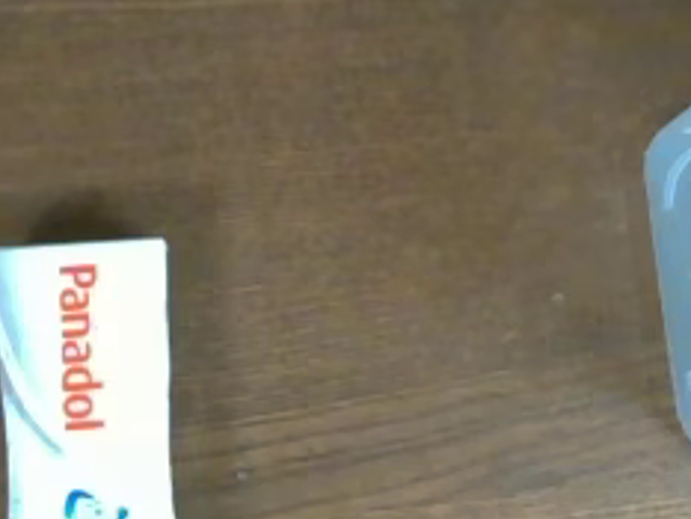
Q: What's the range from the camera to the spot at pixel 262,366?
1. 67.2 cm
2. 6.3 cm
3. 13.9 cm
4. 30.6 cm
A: 4.
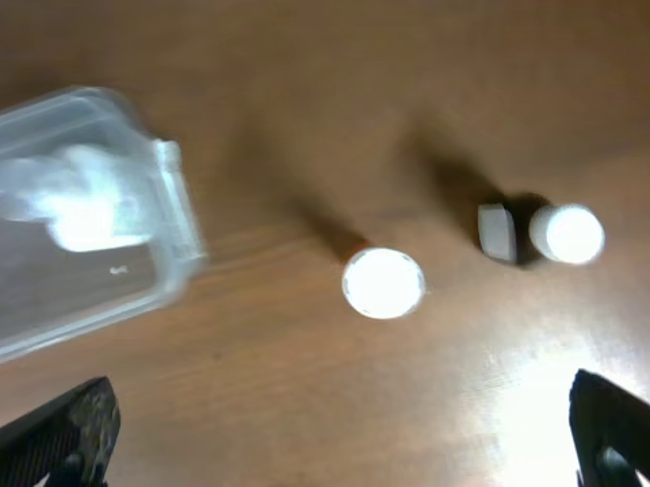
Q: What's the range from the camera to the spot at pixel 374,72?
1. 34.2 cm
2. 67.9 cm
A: 1.
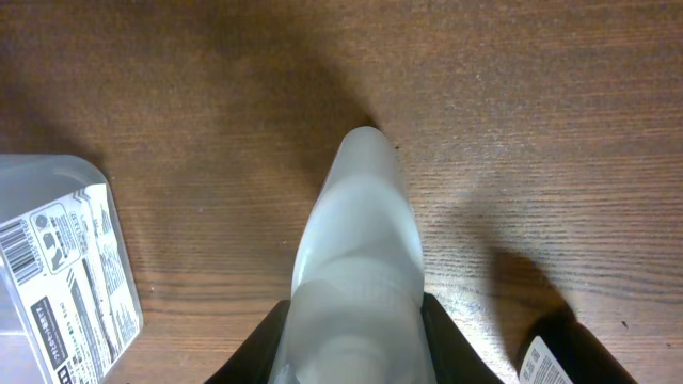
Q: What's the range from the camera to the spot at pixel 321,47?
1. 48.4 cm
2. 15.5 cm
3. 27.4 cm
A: 2.
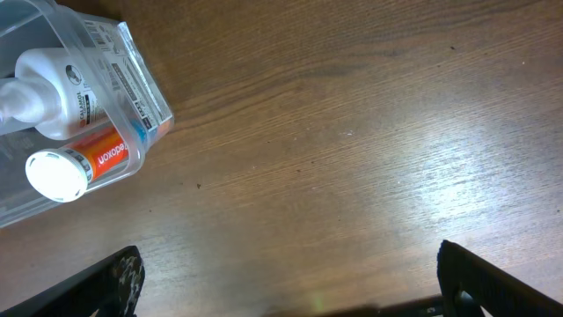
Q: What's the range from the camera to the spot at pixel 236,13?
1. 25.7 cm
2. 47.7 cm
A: 1.
